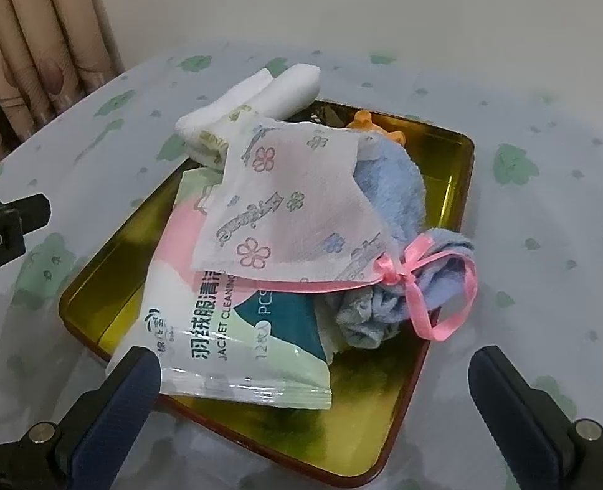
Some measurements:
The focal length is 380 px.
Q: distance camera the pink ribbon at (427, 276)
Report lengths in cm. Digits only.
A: 14.8
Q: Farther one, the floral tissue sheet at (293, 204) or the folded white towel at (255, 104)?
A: folded white towel
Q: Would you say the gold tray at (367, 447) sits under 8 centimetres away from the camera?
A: No.
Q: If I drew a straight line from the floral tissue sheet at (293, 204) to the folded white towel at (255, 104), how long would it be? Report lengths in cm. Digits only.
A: 7.8
